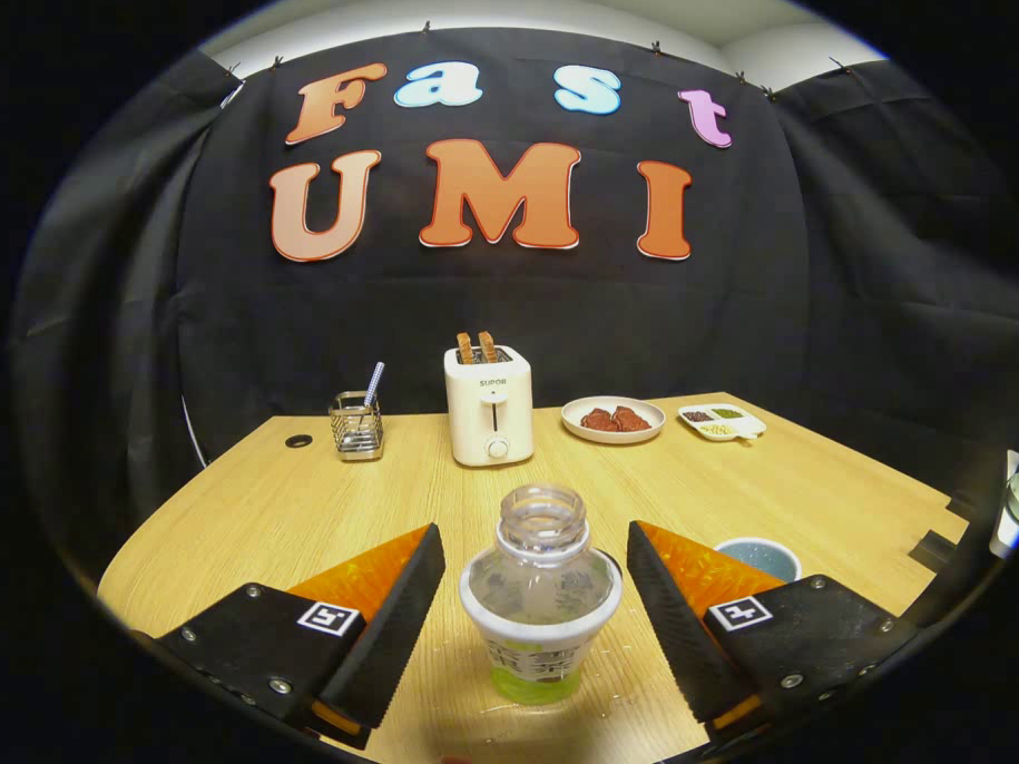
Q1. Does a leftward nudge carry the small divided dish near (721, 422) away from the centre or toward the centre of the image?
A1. toward the centre

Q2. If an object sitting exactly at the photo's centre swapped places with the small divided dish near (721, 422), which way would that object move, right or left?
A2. right

